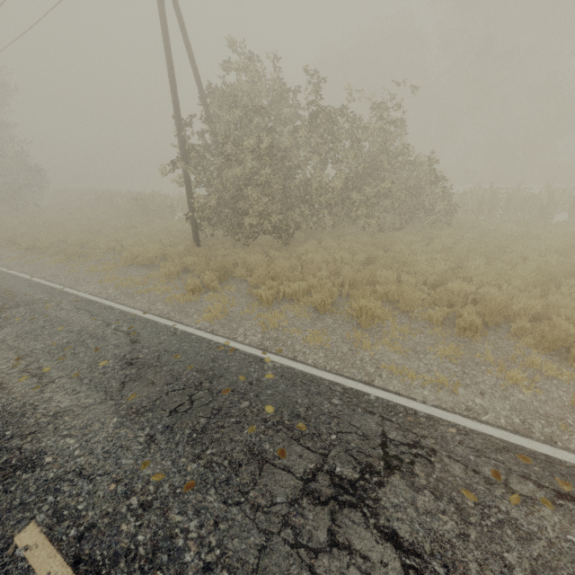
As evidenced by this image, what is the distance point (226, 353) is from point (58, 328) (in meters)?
4.38

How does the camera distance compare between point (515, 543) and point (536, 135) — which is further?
point (536, 135)

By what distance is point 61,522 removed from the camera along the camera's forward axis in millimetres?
3016

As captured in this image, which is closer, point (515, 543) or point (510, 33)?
point (515, 543)

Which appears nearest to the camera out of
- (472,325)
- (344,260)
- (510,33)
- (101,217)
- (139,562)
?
(139,562)

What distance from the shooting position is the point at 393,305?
7.36 meters

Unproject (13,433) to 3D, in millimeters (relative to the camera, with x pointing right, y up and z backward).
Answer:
(-3892, -2077, -4090)

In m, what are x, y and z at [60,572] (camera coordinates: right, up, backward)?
(-2.08, -2.62, -2.64)

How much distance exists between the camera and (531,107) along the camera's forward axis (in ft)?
85.3

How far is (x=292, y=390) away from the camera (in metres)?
4.63

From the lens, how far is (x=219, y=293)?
8656 mm

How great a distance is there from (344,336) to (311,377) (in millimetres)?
1645

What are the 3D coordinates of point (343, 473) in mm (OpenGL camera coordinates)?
(654, -2162, -3350)

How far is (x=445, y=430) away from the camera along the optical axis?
12.6 feet

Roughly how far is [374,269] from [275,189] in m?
4.88

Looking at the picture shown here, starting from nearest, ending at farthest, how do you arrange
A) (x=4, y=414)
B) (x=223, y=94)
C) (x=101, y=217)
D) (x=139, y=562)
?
1. (x=139, y=562)
2. (x=4, y=414)
3. (x=223, y=94)
4. (x=101, y=217)

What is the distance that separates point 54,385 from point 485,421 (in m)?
6.87

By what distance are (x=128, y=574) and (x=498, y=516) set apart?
11.7 ft

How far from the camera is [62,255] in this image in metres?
13.2

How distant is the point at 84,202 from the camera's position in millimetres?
28000

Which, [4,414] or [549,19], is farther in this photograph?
[549,19]
